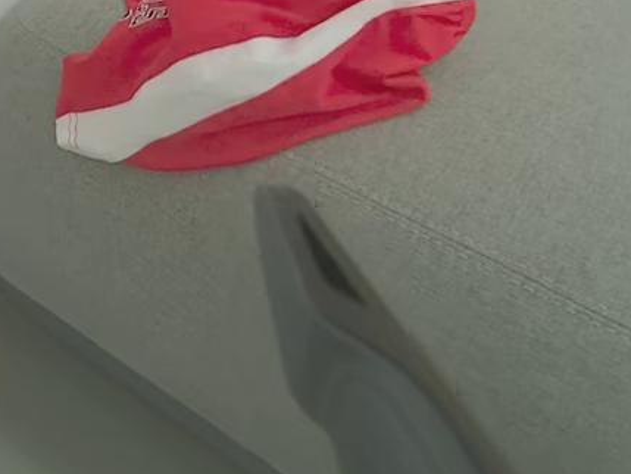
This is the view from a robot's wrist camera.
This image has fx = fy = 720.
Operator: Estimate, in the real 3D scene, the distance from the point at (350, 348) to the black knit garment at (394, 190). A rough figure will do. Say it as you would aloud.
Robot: not in view
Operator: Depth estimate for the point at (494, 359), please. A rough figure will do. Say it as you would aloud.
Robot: forty-one centimetres
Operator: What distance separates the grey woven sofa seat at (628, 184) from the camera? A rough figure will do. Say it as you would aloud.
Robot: forty-four centimetres
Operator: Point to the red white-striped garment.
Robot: (266, 52)
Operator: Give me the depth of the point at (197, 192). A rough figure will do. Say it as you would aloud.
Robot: forty-four centimetres
